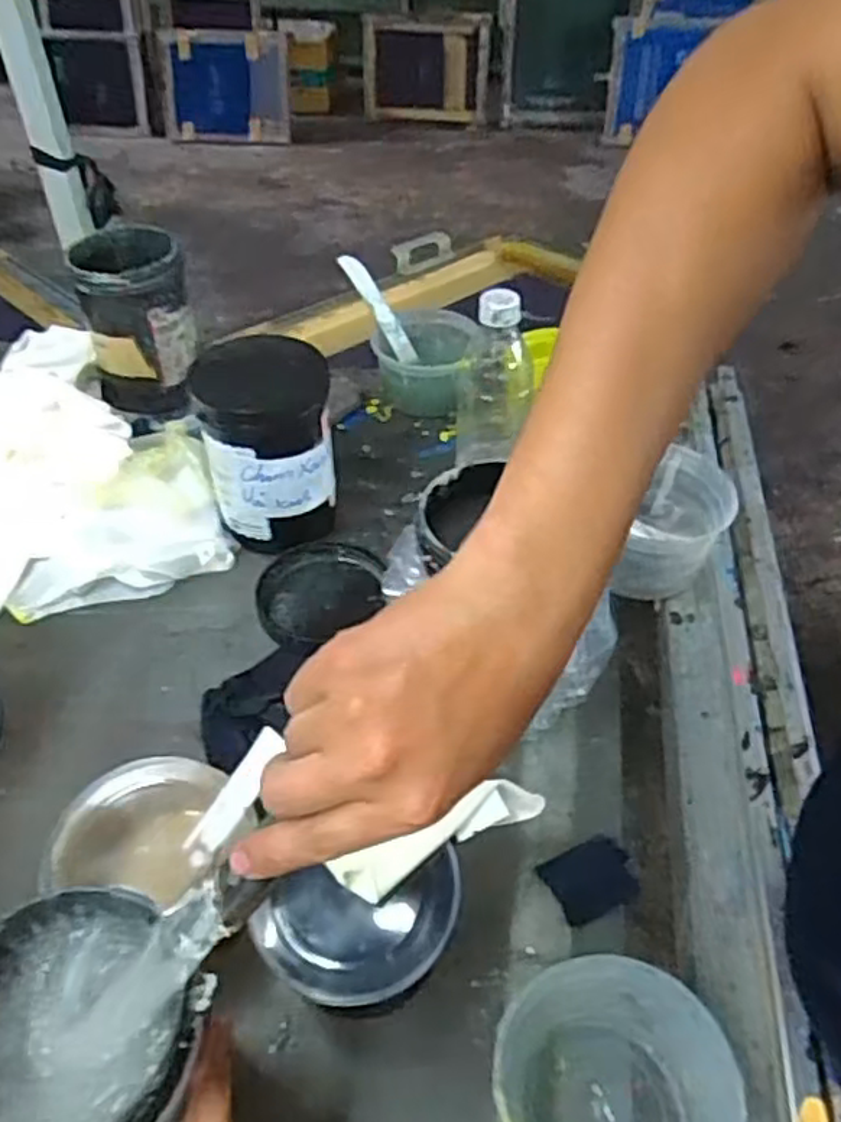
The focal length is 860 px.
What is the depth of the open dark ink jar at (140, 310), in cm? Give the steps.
Endpoints: (114, 223), (169, 419)
True size ≈ 21.6 cm
Apparent size = √((169 − 114)² + (419 − 223)²) = 204 px
Distance = focal length × true size ÷ apparent size = 860 × 21.6 ÷ 204 = 91.1 cm
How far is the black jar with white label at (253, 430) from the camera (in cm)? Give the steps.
Endpoints: (247, 335), (300, 544)
True size ≈ 18.7 cm
Apparent size = √((300 − 247)² + (544 − 335)²) = 216 px
Distance = focal length × true size ÷ apparent size = 860 × 18.7 ÷ 216 = 74.5 cm
